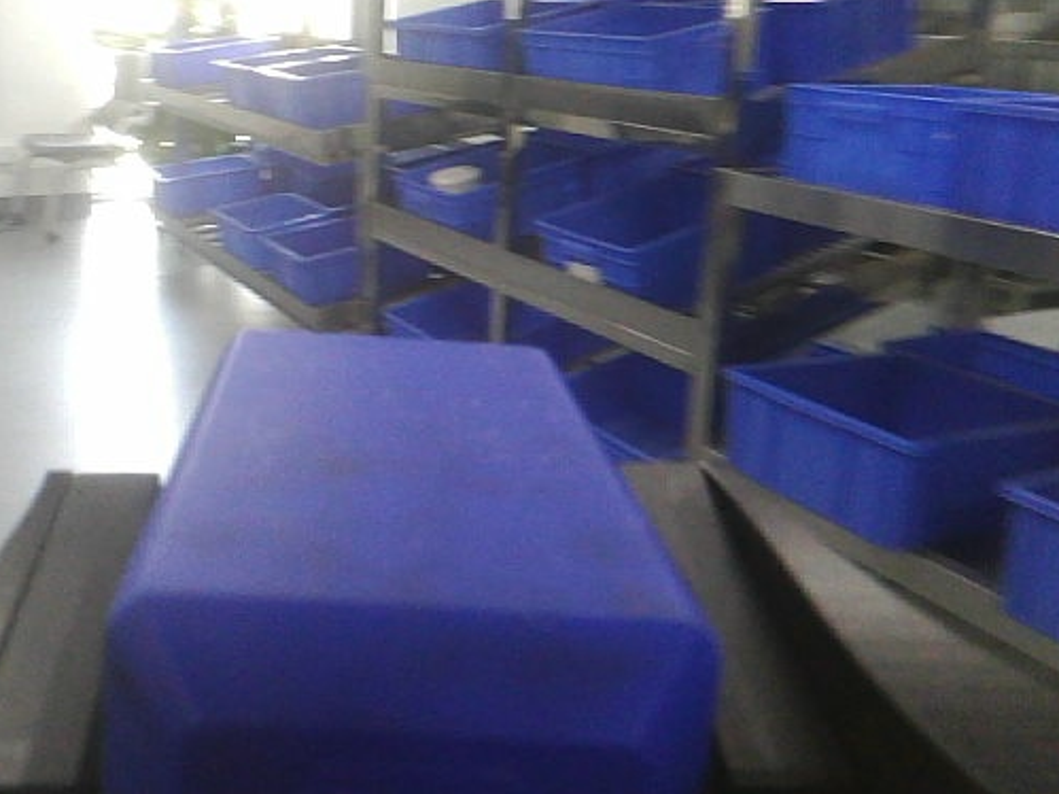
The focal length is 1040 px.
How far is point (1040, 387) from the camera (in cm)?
181.6
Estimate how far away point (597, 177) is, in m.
2.67
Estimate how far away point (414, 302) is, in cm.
300.0
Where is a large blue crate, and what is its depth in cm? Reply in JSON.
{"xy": [327, 627], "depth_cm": 7.3}
